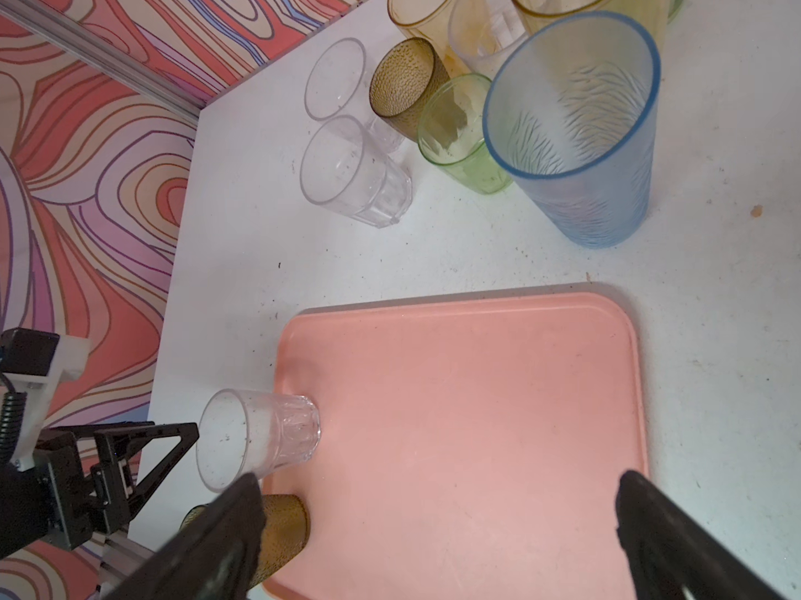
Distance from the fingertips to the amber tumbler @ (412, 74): 36.9 cm.
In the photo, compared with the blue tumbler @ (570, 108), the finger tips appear lower.
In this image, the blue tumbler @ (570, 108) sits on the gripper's right.
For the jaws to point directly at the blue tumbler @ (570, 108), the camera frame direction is up.
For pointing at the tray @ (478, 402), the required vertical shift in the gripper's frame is down.
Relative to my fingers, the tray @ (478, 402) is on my right.
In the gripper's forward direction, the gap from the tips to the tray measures 17.4 cm.
